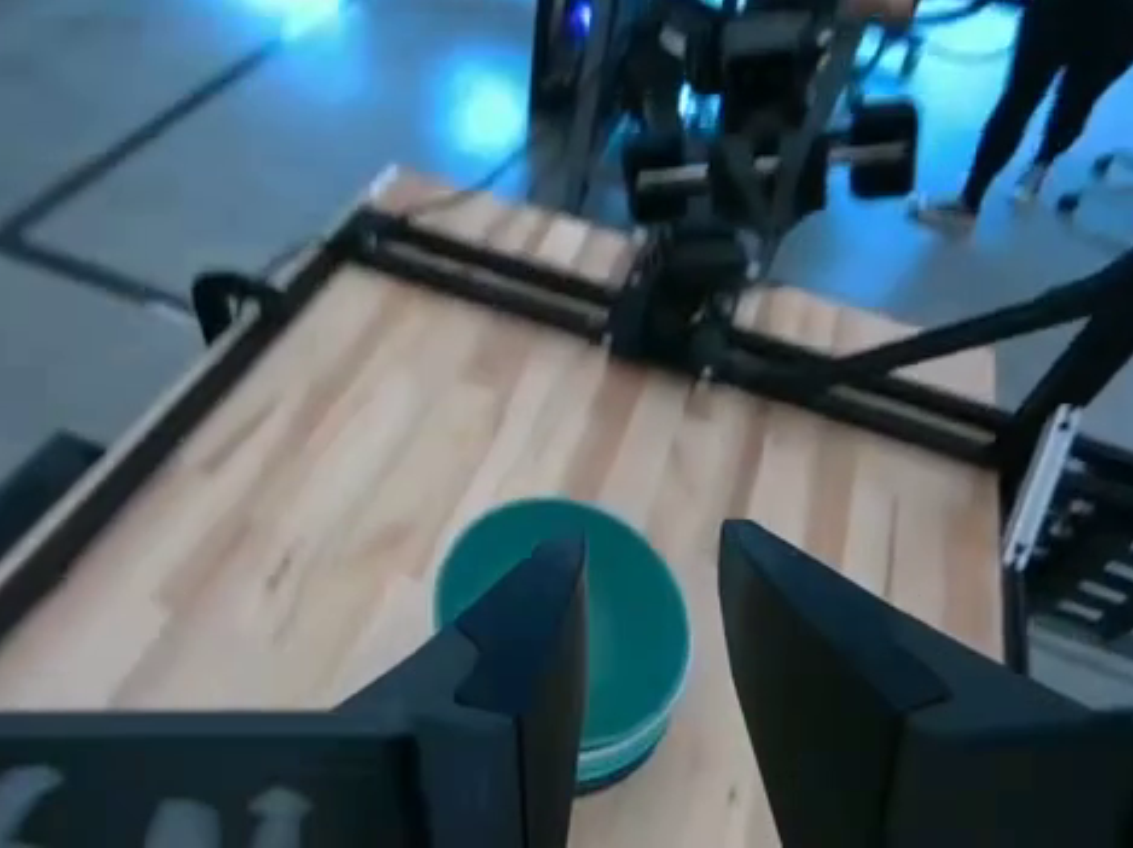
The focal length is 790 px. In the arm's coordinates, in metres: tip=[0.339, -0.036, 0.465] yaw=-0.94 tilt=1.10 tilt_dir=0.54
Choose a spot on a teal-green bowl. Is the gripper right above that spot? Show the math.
Teal-green bowl: at (636, 619)
Where the gripper would land: below the image
Gap right in the image ≈ 0.082 m
Gap up in the image ≈ 0.174 m
Image right, in the arm's axes = (cos(yaw), sin(yaw)) = (cos(-0.94), sin(-0.94)) = (0.590, -0.808)
Image up, in the arm's axes = (-sin(yaw), cos(yaw)) = (0.808, 0.590)
Move = gap right × image right + gap up × image up = 0.082 × (0.590, -0.808) + 0.174 × (0.808, 0.590) = (0.189, 0.036) m
New position = tip + move = (0.339, -0.036) + (0.189, 0.036) = (0.528, 0.000) m
Distance to move = √(0.189² + 0.036²) = 0.192 m
Lined up (within 0.02 m)? 0.192 ≥ 0.02, so no
